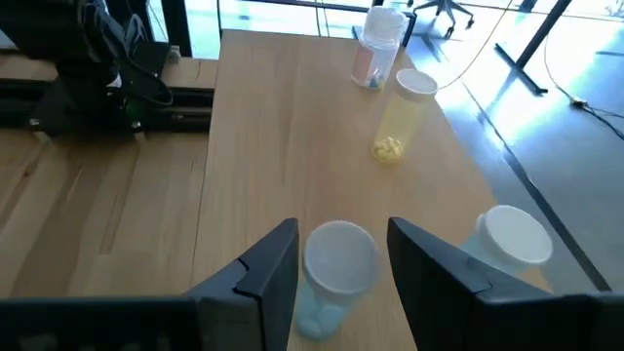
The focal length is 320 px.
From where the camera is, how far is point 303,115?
0.243 metres

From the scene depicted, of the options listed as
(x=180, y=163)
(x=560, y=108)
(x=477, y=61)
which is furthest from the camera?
(x=477, y=61)

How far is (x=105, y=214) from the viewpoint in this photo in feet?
1.054

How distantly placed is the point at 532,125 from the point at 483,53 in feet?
3.080

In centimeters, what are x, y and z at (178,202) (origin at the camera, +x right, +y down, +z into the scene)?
(-15.2, 3.0, 34.3)

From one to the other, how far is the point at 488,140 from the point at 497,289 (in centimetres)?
210.6

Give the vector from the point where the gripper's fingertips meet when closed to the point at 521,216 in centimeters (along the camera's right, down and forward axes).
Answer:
(7.1, -0.2, 1.7)

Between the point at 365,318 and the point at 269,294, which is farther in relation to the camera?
the point at 365,318

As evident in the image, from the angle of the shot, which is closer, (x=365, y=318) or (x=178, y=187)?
(x=365, y=318)

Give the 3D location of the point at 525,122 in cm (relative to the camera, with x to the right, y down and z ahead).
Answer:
(137.8, -35.3, 209.3)

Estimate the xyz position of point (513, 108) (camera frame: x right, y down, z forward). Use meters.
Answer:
(1.353, -0.462, 2.179)

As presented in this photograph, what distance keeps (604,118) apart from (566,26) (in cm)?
160.0

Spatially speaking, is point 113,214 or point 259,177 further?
point 113,214

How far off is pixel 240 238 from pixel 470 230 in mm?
137

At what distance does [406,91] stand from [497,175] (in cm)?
179.2

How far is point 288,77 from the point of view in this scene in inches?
10.77

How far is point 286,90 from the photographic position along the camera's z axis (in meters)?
0.262

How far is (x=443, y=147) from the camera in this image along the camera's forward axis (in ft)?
0.786

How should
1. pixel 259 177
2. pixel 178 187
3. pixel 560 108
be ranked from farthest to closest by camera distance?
pixel 560 108 → pixel 178 187 → pixel 259 177

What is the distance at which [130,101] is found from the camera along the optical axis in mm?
387

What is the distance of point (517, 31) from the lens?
301.2 cm

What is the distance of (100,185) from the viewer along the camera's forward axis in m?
0.341

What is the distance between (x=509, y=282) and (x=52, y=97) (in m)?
0.494

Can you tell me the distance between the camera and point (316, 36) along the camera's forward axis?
327mm

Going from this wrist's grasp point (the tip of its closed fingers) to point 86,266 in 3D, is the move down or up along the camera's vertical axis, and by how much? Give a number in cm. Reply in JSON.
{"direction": "down", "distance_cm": 6.5}

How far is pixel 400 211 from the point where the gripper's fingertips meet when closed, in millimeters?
95

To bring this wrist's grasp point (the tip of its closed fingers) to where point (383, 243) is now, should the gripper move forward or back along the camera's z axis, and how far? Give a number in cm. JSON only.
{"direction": "forward", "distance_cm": 6.9}
